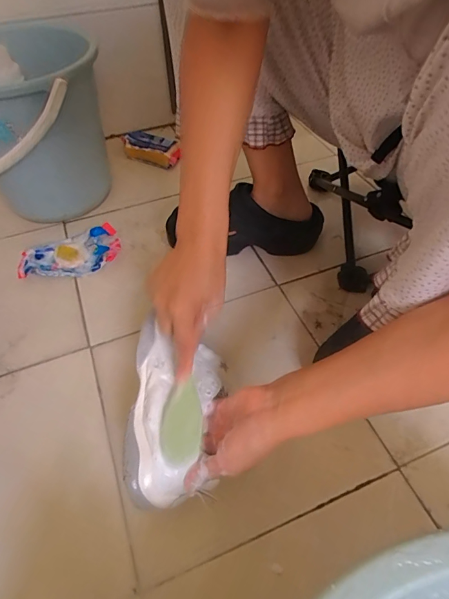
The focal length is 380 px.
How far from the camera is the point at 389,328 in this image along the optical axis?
31.4cm

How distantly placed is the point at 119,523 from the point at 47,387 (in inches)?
7.98

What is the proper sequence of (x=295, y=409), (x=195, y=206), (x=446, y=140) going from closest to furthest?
(x=446, y=140) < (x=295, y=409) < (x=195, y=206)

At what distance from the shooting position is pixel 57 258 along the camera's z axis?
0.64 m

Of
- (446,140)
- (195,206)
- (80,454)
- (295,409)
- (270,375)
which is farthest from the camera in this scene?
(270,375)

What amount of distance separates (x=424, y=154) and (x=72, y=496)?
46.7 cm

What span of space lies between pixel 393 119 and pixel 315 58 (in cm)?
13.1

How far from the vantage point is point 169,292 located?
36.7 cm

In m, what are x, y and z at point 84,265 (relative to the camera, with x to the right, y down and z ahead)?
(-0.238, -0.057, 0.637)

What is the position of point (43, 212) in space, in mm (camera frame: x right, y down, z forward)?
(-326, -157, 678)

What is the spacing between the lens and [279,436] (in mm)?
328

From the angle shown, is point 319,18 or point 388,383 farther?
point 319,18

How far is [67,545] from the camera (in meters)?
0.39

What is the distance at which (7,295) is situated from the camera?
2.028 feet

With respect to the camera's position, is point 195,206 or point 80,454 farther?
point 80,454

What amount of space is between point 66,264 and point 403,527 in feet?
1.95

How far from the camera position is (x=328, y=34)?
1.408 feet

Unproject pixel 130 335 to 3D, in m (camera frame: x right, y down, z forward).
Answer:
(-0.136, 0.052, 0.546)

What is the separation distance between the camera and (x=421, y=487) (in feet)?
1.36

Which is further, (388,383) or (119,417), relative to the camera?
(119,417)

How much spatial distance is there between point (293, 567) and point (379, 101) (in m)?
0.48

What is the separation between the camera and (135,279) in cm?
61.2

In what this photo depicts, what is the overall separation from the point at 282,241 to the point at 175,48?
12.62 inches
